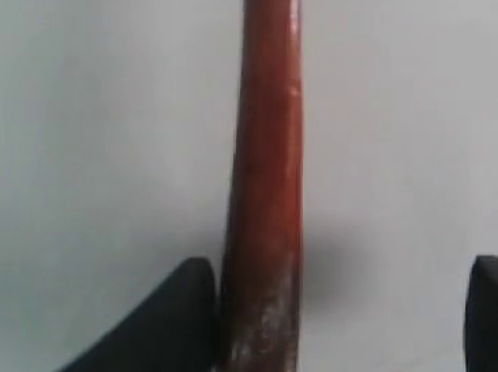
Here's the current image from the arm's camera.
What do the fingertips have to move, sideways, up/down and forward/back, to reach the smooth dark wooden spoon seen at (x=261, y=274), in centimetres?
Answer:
1.3 centimeters left, 1.4 centimeters up and 0.8 centimeters back in the hand's frame.
